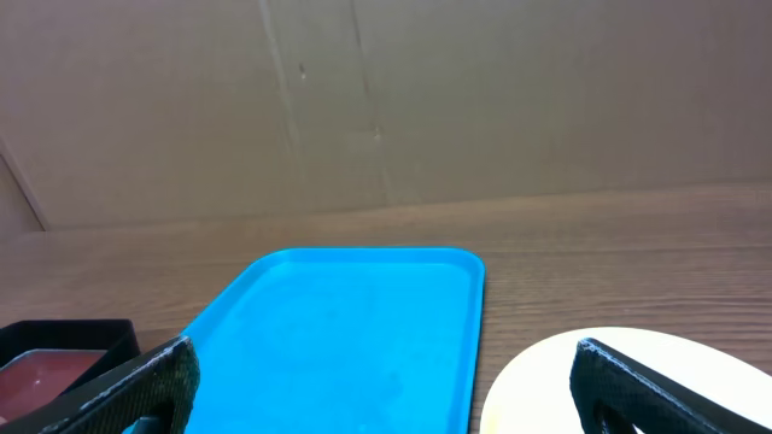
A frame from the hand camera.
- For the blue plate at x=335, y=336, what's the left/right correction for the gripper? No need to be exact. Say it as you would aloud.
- Left by two inches
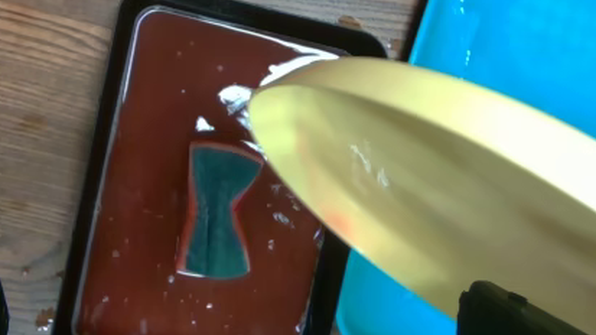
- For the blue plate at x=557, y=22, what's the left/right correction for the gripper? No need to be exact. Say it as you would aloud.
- Right by ten inches
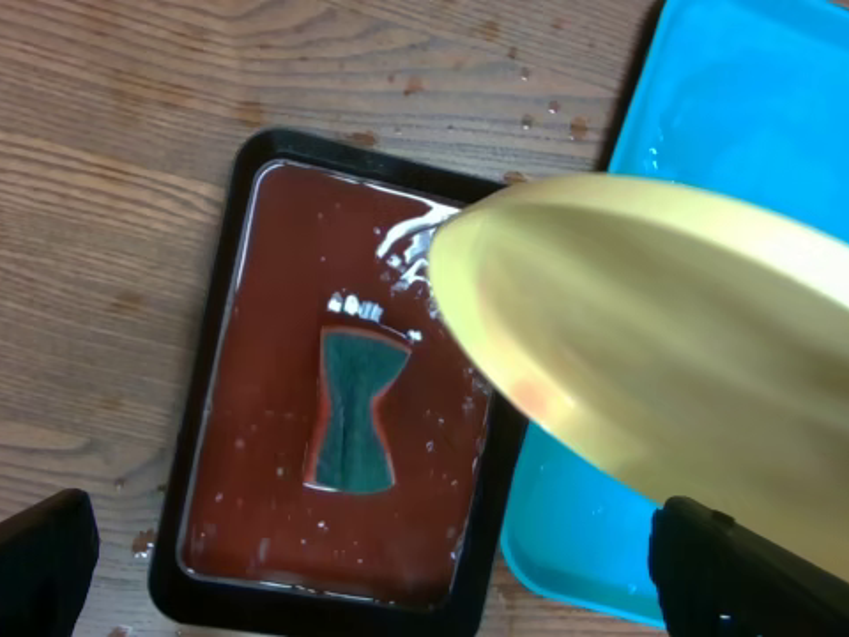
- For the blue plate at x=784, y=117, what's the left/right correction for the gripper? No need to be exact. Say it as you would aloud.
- Right by eleven inches
